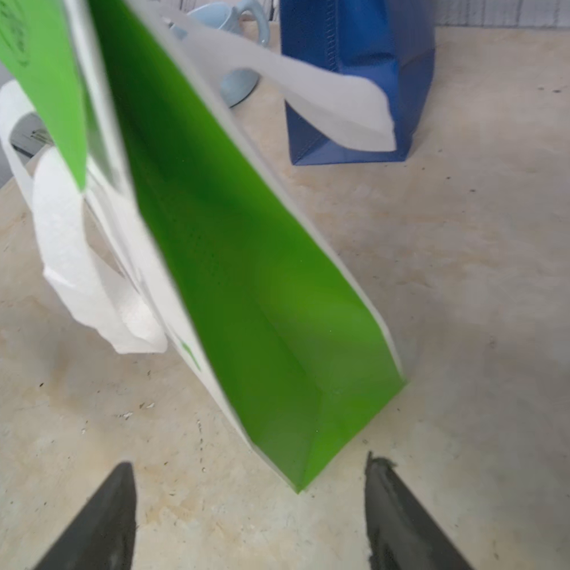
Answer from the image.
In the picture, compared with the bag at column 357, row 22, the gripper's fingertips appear lower.
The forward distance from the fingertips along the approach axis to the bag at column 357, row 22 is 26.6 cm.
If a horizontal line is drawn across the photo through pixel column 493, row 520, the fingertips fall above it.
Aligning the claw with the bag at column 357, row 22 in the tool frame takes 7.6 cm right and 10.0 cm up.
